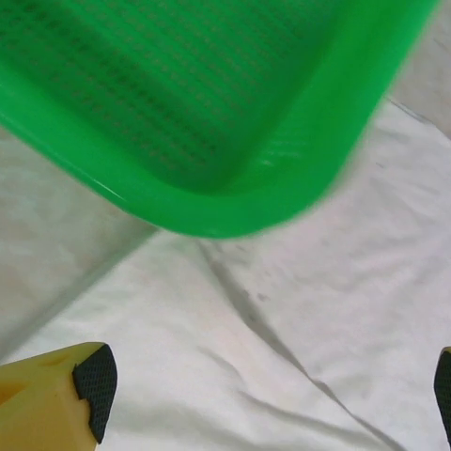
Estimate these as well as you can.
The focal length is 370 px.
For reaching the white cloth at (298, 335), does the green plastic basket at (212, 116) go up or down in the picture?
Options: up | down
down
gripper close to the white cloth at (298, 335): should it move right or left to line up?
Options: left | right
right
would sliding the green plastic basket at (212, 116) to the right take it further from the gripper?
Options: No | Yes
No
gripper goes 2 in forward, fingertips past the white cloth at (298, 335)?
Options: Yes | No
No
